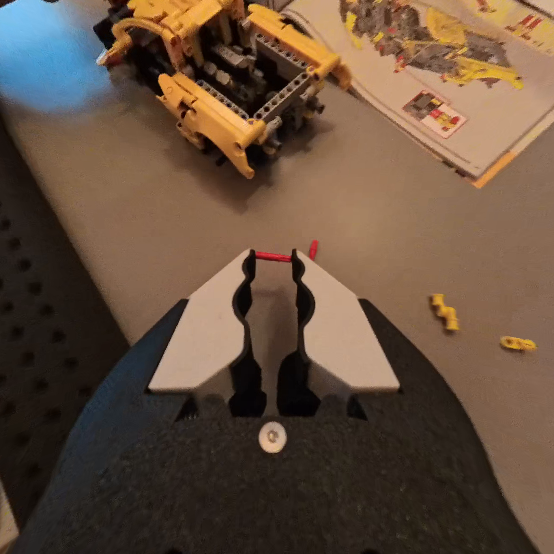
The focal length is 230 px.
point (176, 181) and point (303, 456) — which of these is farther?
point (176, 181)

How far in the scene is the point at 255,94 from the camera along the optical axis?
196 millimetres

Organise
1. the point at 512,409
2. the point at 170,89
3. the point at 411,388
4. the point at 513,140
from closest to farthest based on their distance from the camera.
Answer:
1. the point at 411,388
2. the point at 512,409
3. the point at 170,89
4. the point at 513,140

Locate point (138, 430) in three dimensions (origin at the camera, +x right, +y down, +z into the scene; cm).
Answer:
(-3.2, 3.6, 5.4)

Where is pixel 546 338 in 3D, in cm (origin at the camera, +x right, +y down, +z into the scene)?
(18.8, 4.3, 16.2)

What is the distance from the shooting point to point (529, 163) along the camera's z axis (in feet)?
0.64

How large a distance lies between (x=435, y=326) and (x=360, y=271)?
2.55 inches

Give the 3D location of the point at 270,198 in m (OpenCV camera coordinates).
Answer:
(-0.006, -0.068, 0.202)

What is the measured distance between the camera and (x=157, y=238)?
19.9 cm

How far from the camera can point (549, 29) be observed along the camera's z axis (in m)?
0.22

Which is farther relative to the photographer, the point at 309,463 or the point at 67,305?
the point at 67,305

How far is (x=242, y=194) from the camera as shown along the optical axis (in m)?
0.20

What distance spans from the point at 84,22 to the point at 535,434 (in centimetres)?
56.5

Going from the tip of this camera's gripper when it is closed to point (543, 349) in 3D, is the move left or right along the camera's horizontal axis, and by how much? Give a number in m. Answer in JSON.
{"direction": "right", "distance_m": 0.184}

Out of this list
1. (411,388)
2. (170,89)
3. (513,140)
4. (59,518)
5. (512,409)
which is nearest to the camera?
(59,518)

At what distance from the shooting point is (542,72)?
0.697 ft

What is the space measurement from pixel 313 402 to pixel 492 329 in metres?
0.14

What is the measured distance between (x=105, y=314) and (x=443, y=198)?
0.28 m

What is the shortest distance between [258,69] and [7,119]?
264 millimetres

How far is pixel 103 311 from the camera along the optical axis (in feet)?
0.58

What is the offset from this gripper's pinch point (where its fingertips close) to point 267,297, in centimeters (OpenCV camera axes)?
(-0.6, 3.1, 2.9)

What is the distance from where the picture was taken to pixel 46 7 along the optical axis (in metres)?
0.28

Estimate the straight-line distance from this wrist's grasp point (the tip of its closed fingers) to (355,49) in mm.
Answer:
226

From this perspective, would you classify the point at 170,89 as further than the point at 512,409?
Yes

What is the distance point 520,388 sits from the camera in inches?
6.11

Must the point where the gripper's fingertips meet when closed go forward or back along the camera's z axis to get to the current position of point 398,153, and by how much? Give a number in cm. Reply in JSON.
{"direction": "forward", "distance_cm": 5.2}

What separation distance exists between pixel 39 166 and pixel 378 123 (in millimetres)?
323
